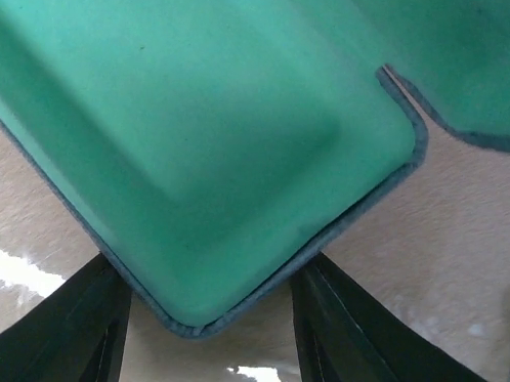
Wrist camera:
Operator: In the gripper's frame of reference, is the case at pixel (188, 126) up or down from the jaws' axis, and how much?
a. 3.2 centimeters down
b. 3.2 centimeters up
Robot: b.
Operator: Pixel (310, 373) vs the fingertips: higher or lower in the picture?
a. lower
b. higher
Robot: a.
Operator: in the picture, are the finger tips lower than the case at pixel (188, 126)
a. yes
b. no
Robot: a.
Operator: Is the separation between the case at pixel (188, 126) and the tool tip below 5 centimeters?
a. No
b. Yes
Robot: b.
